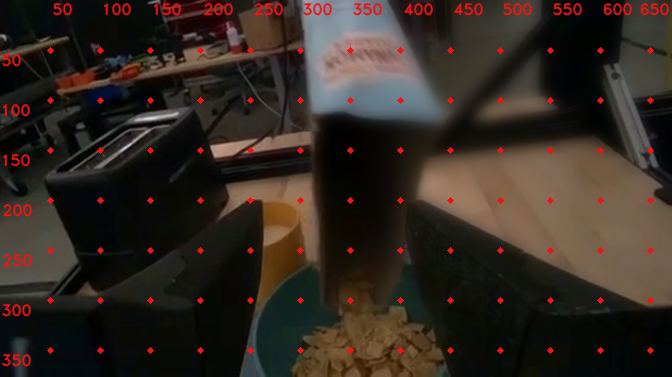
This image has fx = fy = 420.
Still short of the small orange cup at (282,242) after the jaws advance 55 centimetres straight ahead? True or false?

False.

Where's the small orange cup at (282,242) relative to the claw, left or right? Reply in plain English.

Left for the small orange cup at (282,242).

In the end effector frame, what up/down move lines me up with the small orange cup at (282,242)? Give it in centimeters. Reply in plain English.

A correction of 14.9 centimetres down.

